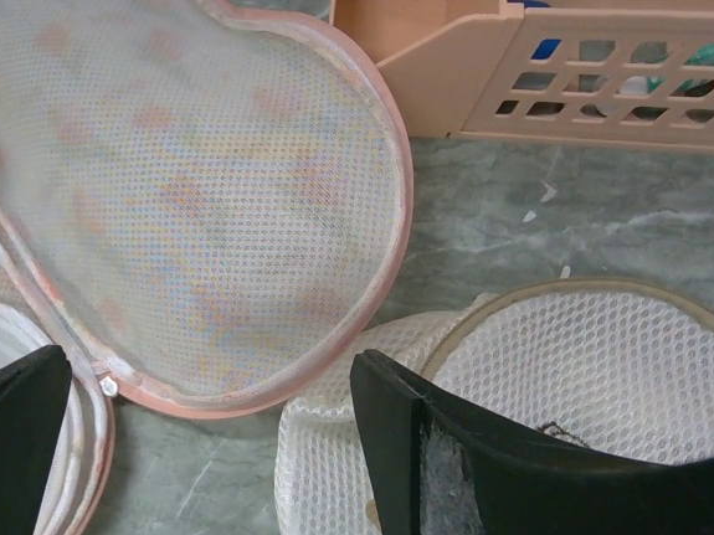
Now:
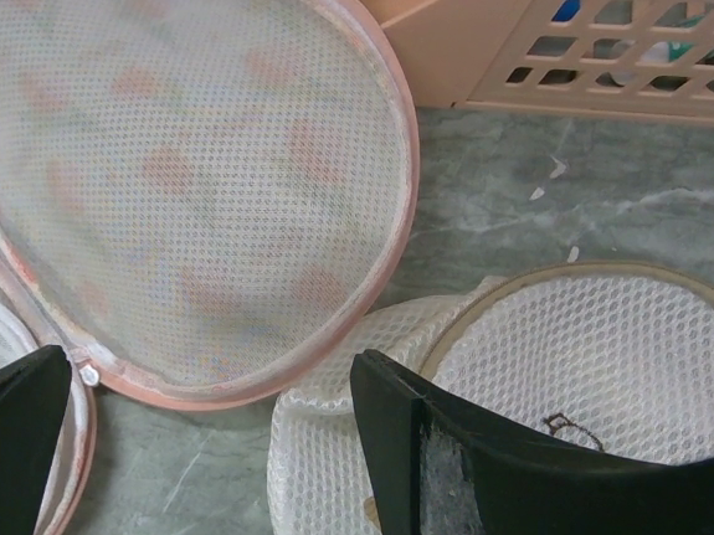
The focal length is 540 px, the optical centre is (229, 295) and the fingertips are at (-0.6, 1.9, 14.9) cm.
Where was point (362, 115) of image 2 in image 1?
[360, 144]
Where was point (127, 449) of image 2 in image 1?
[143, 457]
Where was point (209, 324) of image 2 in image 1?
[220, 337]
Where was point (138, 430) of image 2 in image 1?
[153, 438]
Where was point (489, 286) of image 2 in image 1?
[483, 301]
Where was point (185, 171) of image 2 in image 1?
[199, 197]
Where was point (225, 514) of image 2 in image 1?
[235, 519]
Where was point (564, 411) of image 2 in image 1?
[557, 420]
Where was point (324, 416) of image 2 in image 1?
[328, 424]
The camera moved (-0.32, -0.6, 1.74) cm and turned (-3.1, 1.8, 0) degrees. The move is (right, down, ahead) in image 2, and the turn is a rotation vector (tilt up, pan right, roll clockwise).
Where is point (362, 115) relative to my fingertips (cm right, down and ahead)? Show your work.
Same point in image 1: (360, 144)
Lens distortion: small
Without the rotation = (360, 144) rotated by (3.1, -1.8, 0) degrees = (344, 113)
Shift in x = 344 - 362 = -18 px
Pixels from centre = 344 - 229 = 115 px
Depth = (focal length * move right - pixels from centre * move ahead) / shift = (540 * (-0.32) - 115 * 1.74) / (-18) = (-172.8 - 200.1) / (-18) = -372.9 / (-18) = 20.7 cm
Right of the camera = (x - centre x) * depth / focal length = (362 - 229) * 20.7 / 540 = 5.1 cm
Down from the camera = (y - centre y) * depth / focal length = (115 - 295) * 20.7 / 540 = -6.9 cm
Offset = (right, down, depth) - fingertips = (5.1, -6.9, 20.7) - (-0.6, 1.9, 14.9) = (5.7, -8.8, 5.8) cm
Between the fingers? no
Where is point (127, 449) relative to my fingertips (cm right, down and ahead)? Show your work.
Same point in image 1: (143, 457)
Lens distortion: small
Without the rotation = (143, 457) rotated by (3.1, -1.8, 0) degrees = (127, 426)
Shift in y = 426 - 449 = -23 px
Pixels from centre = 426 - 295 = 131 px
Depth = (focal length * move down - pixels from centre * move ahead) / shift = (540 * (-0.6) - 131 * 1.74) / (-23) = (-324 - 227.94) / (-23) = -551.94 / (-23) = 24.0 cm
Right of the camera = (x - centre x) * depth / focal length = (127 - 229) * 24.0 / 540 = -4.5 cm
Down from the camera = (y - centre y) * depth / focal length = (449 - 295) * 24.0 / 540 = 6.8 cm
Offset = (right, down, depth) - fingertips = (-4.5, 6.8, 24.0) - (-0.6, 1.9, 14.9) = (-3.9, 4.9, 9.1) cm
Between the fingers? no
